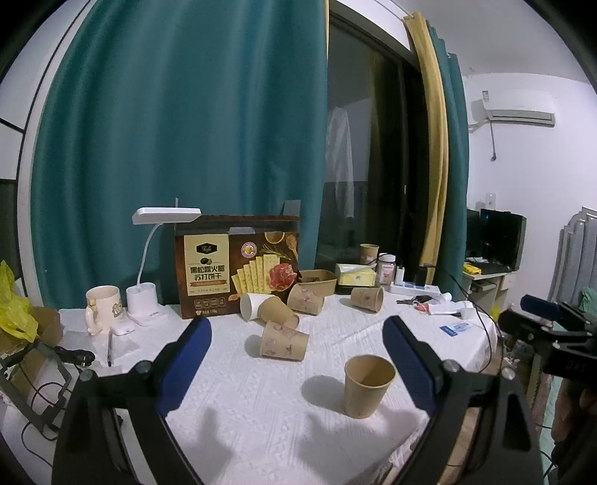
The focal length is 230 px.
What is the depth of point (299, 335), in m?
0.405
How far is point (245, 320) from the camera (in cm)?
55.3
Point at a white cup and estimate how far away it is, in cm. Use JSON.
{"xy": [249, 300], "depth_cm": 53.4}
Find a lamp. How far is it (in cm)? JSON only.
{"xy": [144, 309], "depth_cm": 47.3}
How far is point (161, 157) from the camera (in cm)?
48.7
